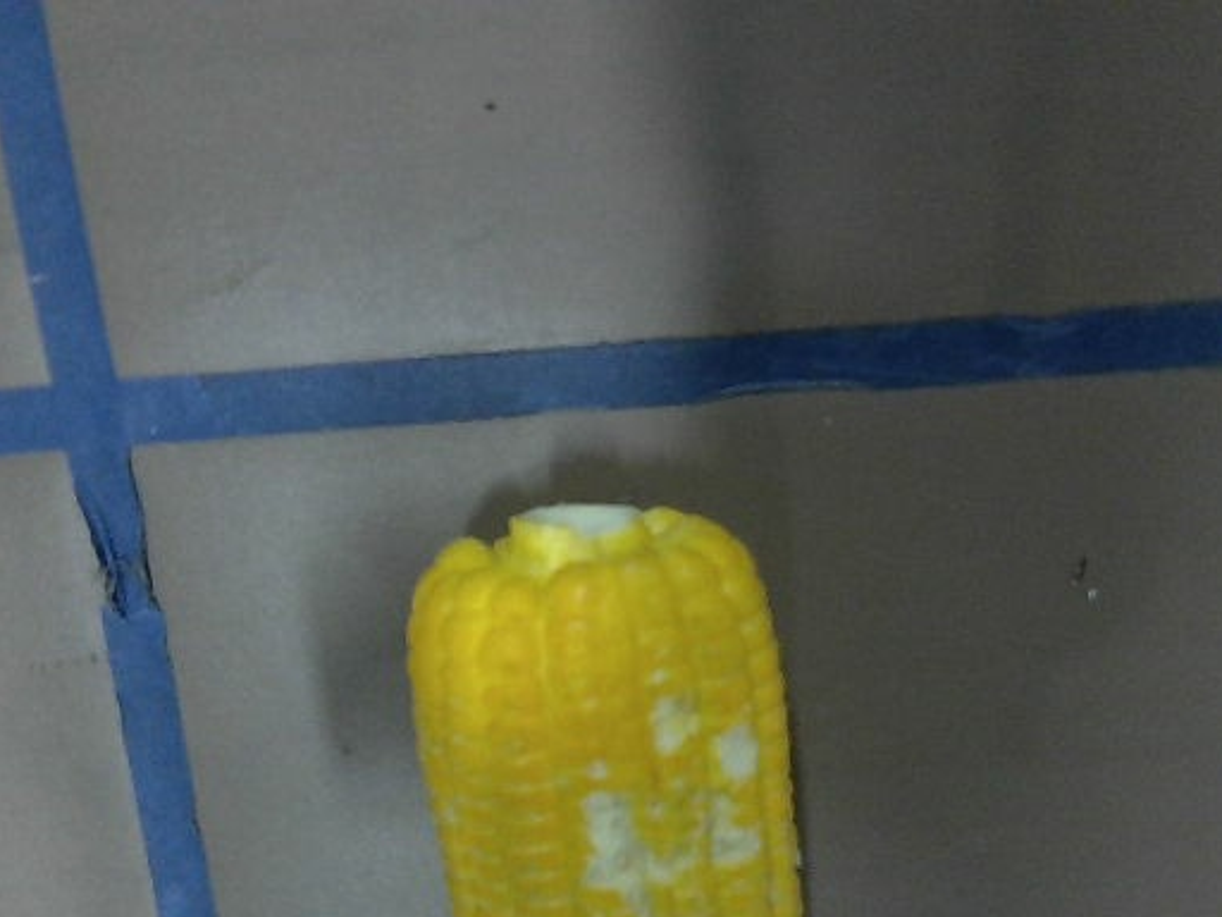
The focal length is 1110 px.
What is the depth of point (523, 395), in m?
0.169
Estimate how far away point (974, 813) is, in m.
0.189
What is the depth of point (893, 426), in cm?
17.2
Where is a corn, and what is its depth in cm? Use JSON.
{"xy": [597, 674], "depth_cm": 13.3}
